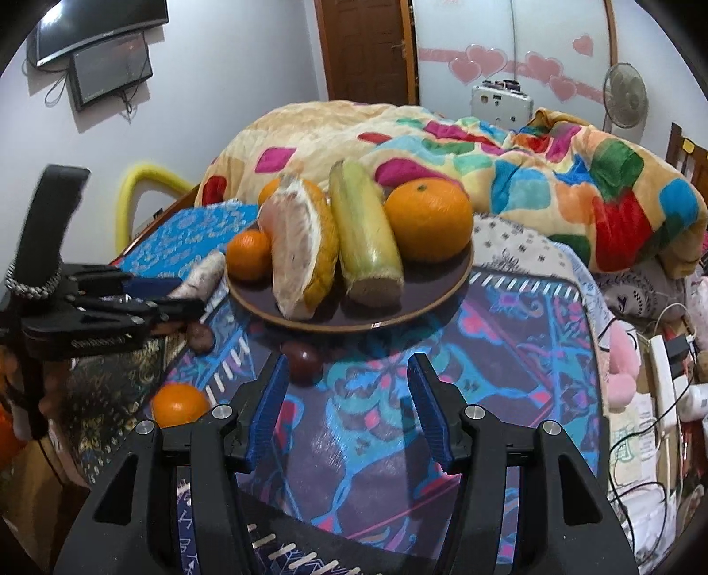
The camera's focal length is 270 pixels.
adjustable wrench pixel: Not found.
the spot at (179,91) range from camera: 936mm.
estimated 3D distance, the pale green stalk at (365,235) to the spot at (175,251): 248mm.
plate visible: Y.
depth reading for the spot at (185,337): 177mm.
